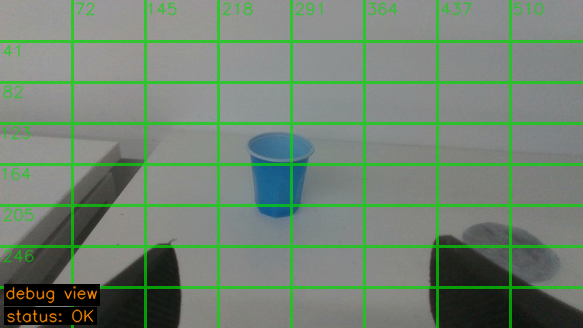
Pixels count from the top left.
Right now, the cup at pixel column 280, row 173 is 12 inches from the gripper tips.
